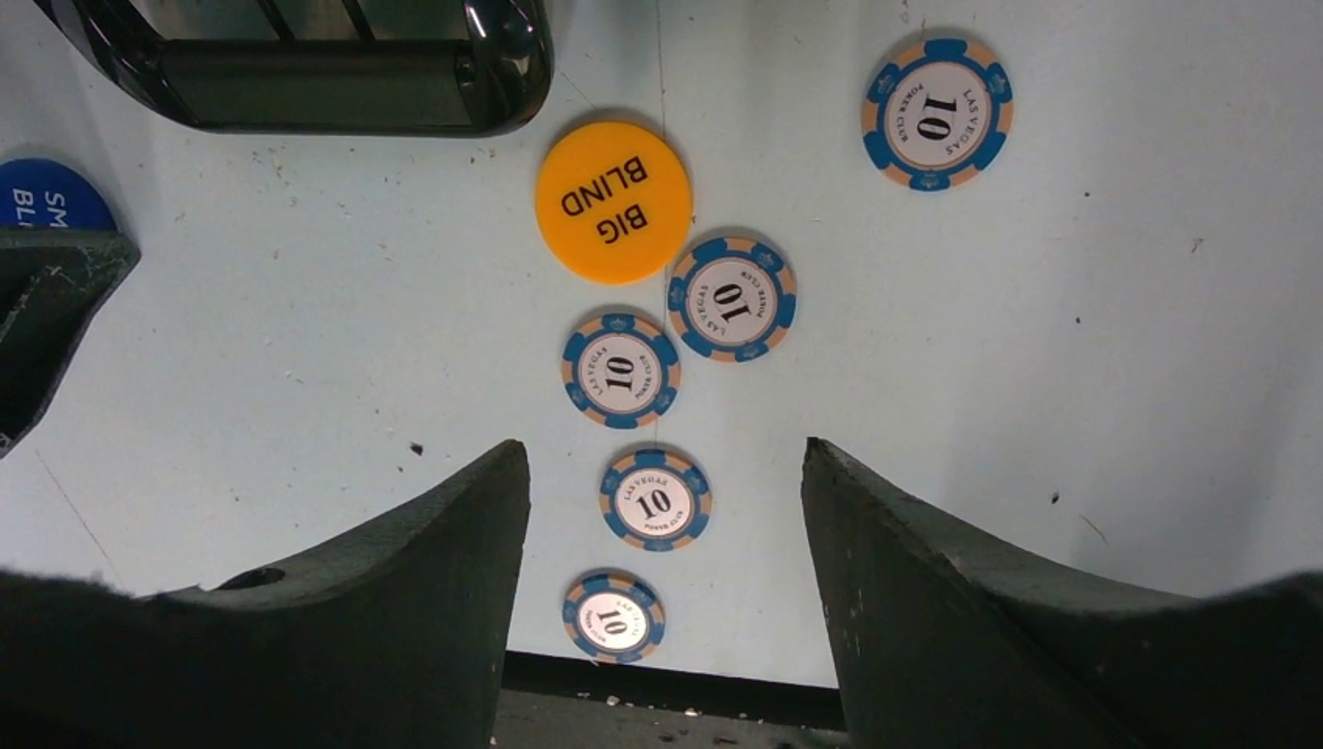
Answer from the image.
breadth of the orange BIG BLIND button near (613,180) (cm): 5
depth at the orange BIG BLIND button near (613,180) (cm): 20
